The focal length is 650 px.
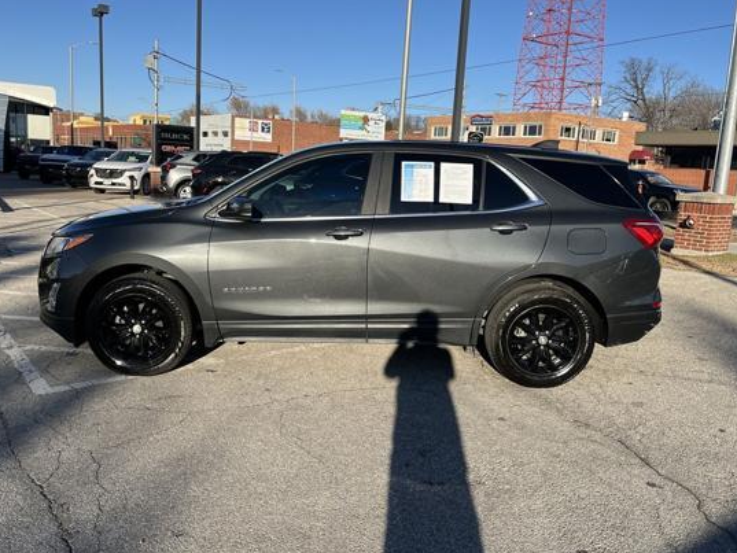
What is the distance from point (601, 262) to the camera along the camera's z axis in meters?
4.84

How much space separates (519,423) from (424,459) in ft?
2.89

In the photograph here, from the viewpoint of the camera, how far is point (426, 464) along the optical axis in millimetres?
3683

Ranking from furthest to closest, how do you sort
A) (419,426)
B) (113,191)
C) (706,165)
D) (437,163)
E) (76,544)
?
1. (706,165)
2. (113,191)
3. (437,163)
4. (419,426)
5. (76,544)

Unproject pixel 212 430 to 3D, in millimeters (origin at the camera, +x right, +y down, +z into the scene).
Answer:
(-978, 960, 4019)

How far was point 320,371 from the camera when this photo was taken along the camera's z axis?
5.20 m

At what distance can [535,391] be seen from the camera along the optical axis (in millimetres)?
4926

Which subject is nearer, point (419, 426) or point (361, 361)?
point (419, 426)

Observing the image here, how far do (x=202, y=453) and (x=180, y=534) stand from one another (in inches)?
31.4

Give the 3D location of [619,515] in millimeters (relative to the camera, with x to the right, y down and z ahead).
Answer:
(1238, 1178, 3249)

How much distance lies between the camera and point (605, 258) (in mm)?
4853

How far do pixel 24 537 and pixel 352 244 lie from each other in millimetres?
2699

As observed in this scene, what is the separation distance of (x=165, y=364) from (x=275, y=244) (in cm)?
124

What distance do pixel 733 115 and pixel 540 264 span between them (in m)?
9.31

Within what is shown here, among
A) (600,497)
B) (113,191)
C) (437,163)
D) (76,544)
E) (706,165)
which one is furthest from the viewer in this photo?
(706,165)

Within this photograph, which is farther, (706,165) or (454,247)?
(706,165)

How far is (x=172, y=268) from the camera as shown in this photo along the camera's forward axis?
464 cm

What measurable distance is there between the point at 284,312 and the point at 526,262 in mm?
1804

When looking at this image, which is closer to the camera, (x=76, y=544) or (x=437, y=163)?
(x=76, y=544)

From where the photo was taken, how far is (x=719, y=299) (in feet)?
27.4

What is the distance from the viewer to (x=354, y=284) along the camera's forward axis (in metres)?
4.71

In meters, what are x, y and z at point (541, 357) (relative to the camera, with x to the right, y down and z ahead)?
(1.30, 0.61, 4.93)

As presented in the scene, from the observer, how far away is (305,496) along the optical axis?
3.31 metres
